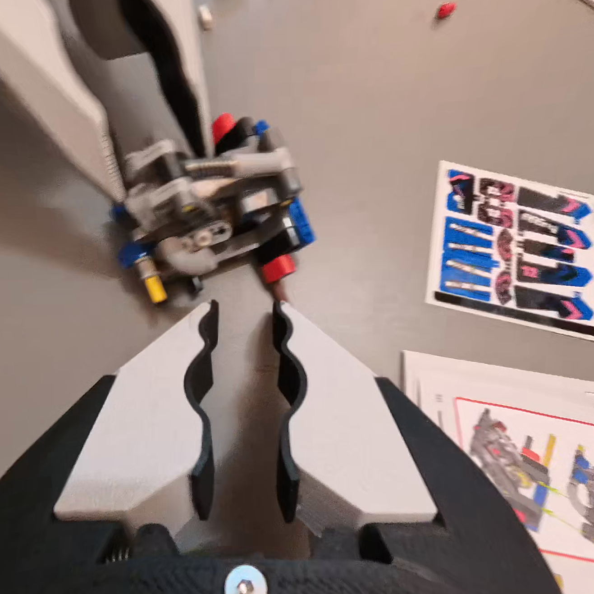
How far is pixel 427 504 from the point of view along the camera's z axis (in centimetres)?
6.5

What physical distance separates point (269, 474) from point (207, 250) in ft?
0.300

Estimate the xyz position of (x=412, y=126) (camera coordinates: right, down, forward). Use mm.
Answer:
(57, -87, 212)

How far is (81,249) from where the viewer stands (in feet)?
0.503

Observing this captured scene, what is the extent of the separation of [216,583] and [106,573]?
0.016 metres

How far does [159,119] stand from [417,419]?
18.1 centimetres

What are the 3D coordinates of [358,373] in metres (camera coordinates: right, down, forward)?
(0.015, 0.020, 0.096)

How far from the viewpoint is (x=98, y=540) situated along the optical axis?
0.166ft

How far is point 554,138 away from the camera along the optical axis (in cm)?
22.6

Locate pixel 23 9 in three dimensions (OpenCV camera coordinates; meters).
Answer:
(-0.069, -0.072, 0.091)

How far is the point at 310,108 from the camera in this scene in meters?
0.204

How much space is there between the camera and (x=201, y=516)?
0.072m

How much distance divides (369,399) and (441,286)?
0.361 feet

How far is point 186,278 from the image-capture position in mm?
157

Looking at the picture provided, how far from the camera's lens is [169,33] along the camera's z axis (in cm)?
12.1

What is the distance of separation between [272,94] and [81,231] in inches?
4.77

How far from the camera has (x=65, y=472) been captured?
0.060 m
